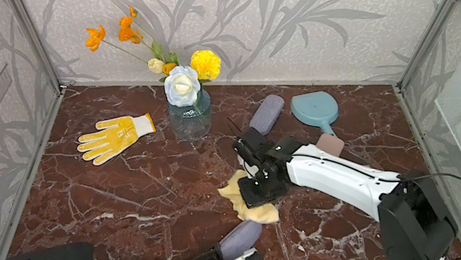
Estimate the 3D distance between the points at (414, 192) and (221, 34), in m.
0.752
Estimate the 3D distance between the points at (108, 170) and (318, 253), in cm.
59.6
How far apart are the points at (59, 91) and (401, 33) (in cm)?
112.9
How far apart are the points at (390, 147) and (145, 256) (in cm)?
75.7
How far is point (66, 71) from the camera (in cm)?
123.3
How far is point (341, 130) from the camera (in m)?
1.109
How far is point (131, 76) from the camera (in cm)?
125.0
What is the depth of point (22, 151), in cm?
107.2
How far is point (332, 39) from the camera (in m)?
1.148
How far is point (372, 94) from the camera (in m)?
1.210
